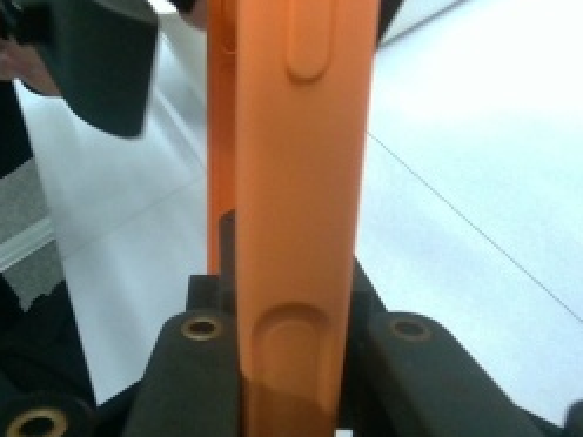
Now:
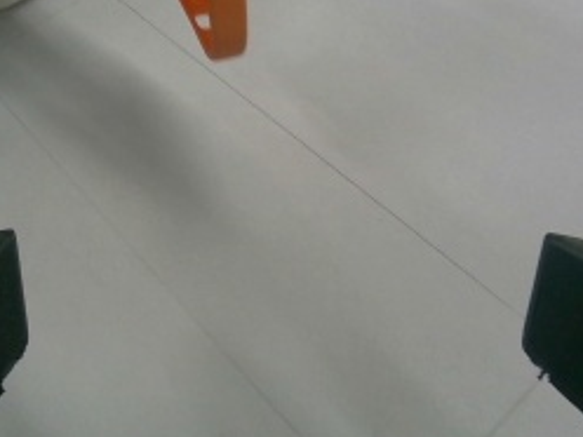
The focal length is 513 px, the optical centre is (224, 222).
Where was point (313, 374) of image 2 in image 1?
out of view
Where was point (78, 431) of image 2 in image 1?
out of view
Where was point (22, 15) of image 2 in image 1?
hidden
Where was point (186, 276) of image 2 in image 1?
hidden
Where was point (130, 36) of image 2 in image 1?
hidden
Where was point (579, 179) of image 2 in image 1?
out of view
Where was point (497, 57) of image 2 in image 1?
out of view
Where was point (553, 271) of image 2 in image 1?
on the gripper
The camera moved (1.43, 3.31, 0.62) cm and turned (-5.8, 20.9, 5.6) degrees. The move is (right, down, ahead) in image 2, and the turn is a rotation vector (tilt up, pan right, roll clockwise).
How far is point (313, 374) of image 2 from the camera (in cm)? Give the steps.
Match in image 1: out of view, so can't triangulate
Estimated depth ≈ 19.0 cm
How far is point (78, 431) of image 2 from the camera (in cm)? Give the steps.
Match in image 1: out of view, so can't triangulate
Estimated depth ≈ 18.8 cm
